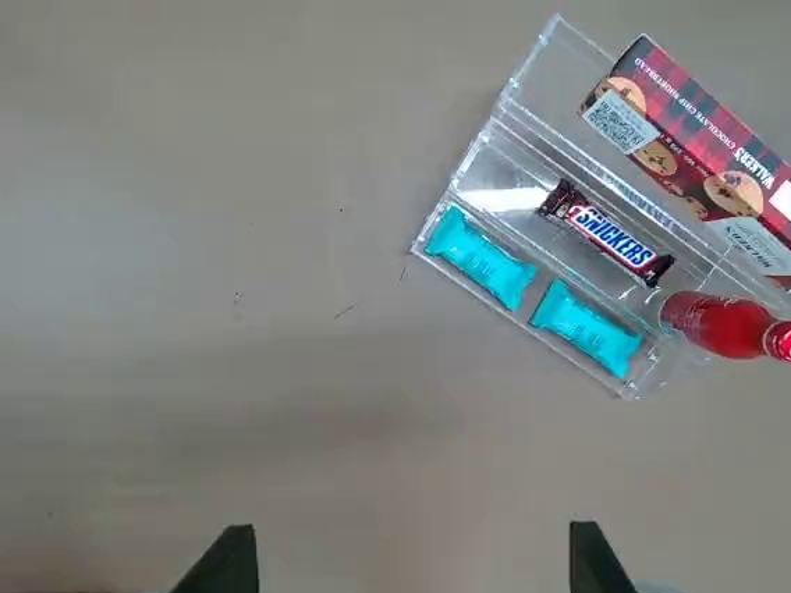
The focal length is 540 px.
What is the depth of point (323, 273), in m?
0.616
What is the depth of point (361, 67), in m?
0.582
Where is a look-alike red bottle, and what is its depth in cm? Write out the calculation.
Pixel: (738, 333)
Opposite edges: (734, 358), (743, 298)
Size in the image = √((743 - 734)² + (358 - 298)²) = 61 px
True size ≈ 4.9 cm
Depth = focal length · true size / size in the image = 540 · 4.9 / 61 = 43.4 cm
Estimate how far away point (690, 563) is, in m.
0.677
